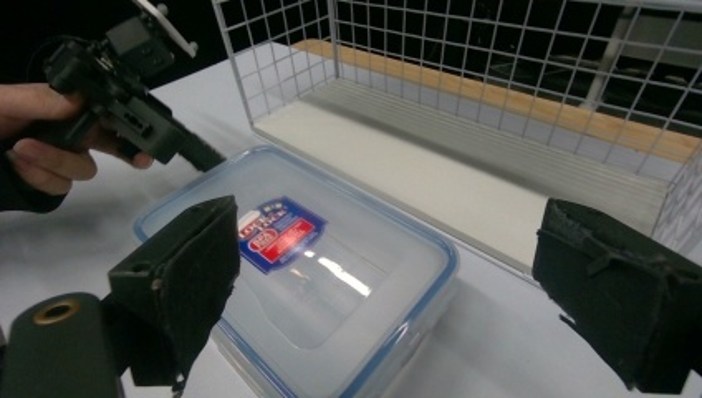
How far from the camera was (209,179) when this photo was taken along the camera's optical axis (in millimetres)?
265

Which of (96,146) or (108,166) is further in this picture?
(108,166)

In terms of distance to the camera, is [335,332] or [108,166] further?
[108,166]

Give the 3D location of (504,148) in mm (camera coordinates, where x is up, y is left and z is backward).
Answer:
(51, -156, -365)

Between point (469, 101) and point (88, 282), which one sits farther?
point (469, 101)

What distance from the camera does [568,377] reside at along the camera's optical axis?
0.22 meters

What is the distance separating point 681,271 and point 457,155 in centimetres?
31.0

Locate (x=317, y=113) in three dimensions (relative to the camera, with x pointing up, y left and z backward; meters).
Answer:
(0.104, 0.041, -0.443)

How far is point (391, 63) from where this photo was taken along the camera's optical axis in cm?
57.5

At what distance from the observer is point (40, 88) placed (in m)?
0.26

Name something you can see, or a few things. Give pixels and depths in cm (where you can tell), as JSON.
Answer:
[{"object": "basket", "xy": [499, 50]}, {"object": "box", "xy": [317, 274], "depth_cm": 19.8}]

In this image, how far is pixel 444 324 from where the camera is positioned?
0.25 metres

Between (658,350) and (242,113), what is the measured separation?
0.48 meters

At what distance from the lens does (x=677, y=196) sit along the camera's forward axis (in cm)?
28.5

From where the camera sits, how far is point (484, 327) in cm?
24.2

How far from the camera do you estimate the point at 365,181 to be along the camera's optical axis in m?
0.34

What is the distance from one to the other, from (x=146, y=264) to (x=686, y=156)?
1.538 ft

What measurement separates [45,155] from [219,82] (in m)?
0.33
